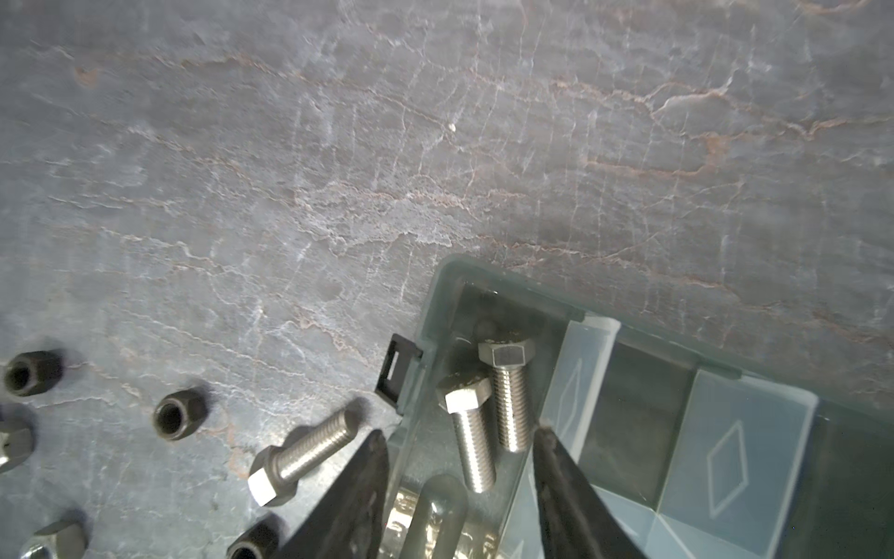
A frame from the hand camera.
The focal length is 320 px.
For the fingers to line up with the dark nut at (x=181, y=410), the hand should shift 143 millimetres to the left.
The camera's distance to the dark nut at (x=181, y=410) comes out to 164 millimetres.
Measured at the fingertips, my distance to the silver hex bolt at (x=463, y=391) is 45 millimetres.
